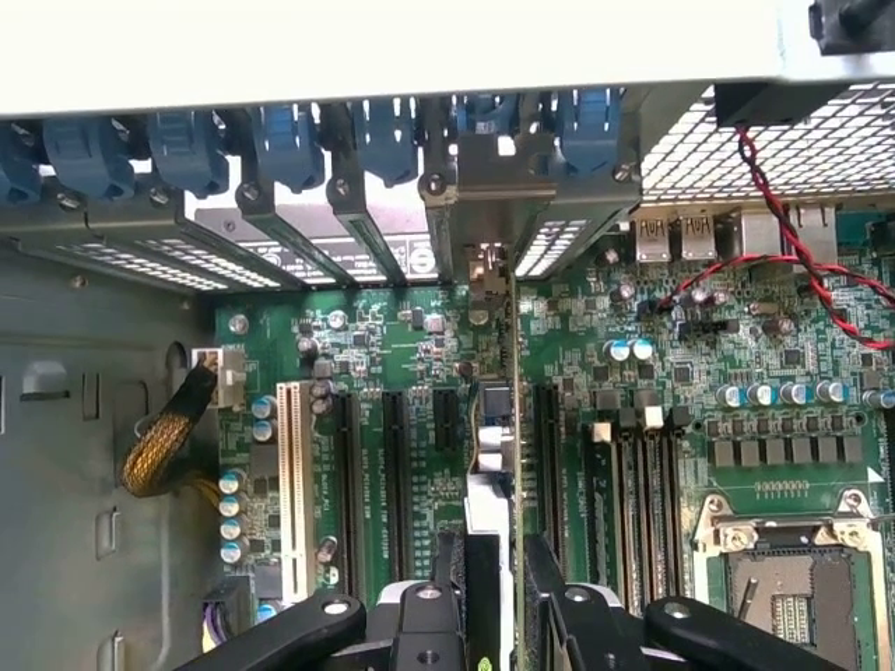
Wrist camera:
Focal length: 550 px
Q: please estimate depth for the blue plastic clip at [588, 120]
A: 10.5 cm
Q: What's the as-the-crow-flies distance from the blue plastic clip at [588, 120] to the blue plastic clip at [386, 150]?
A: 4.0 cm
